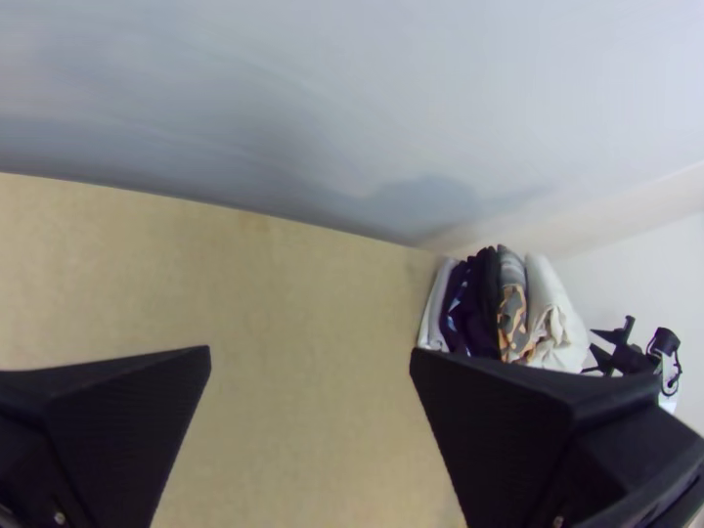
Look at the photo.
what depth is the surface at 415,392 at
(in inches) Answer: 20.2 inches
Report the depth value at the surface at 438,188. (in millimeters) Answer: 678 millimeters
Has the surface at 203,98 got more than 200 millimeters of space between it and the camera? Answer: Yes
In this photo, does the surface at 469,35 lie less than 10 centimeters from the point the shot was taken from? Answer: No
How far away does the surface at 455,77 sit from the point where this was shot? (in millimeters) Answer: 368 millimeters
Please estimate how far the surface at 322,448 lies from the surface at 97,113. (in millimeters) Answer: 485 millimeters
